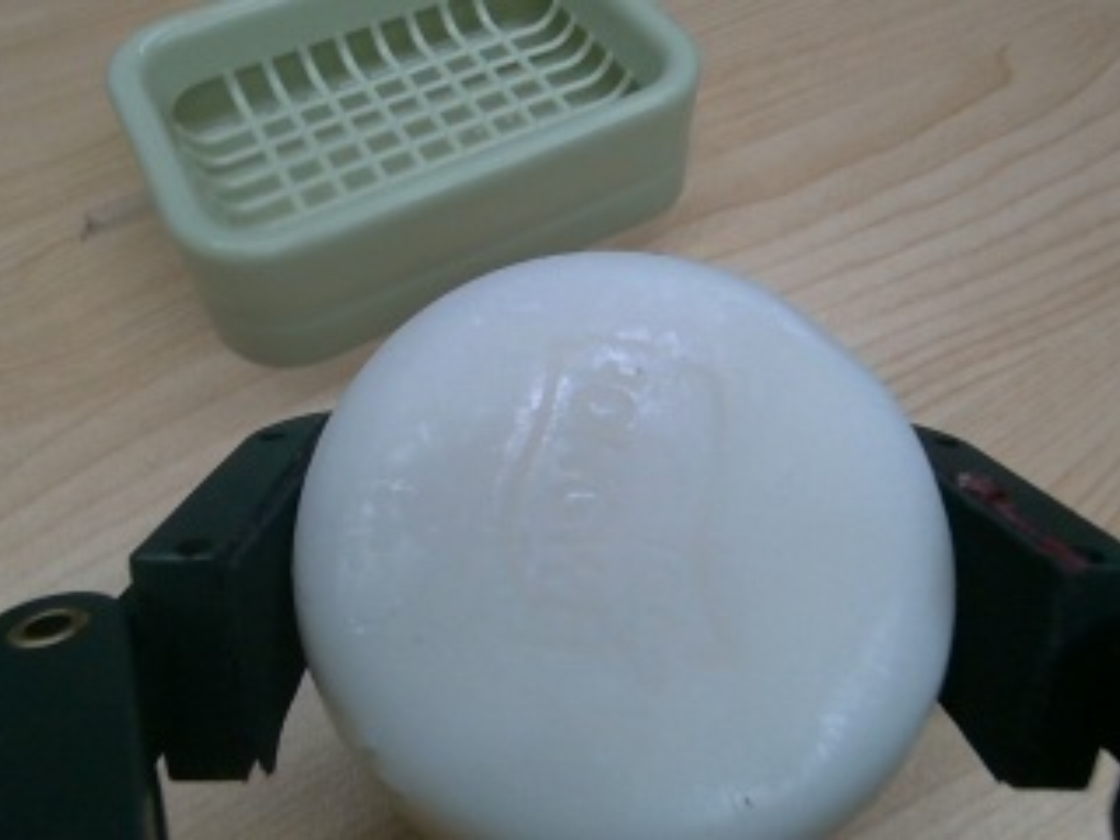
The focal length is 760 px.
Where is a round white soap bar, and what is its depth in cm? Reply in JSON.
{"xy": [628, 575], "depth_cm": 6.9}
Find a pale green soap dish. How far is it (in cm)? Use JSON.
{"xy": [393, 145], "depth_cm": 18.4}
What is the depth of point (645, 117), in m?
0.162
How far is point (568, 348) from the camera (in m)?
0.076
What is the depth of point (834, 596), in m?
0.068
